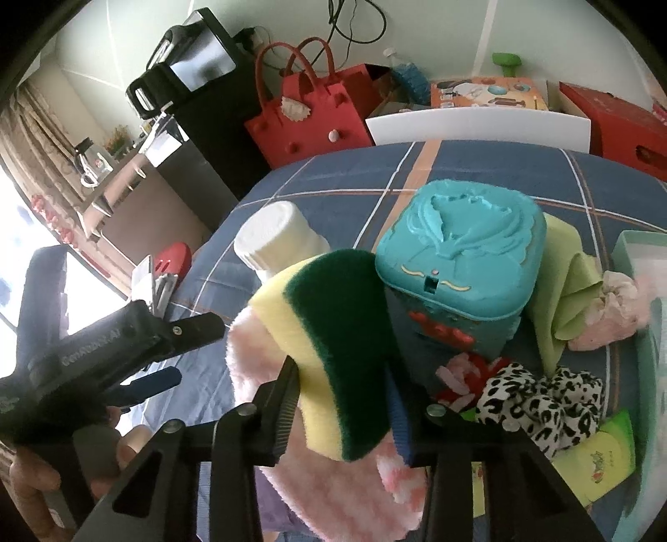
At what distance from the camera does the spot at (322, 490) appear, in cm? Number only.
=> 11.7
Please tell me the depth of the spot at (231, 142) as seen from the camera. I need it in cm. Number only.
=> 52.1
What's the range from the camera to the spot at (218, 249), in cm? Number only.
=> 38.4
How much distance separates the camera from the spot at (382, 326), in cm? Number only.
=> 12.2
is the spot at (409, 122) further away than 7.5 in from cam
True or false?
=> true
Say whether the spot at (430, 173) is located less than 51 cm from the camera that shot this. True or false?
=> true
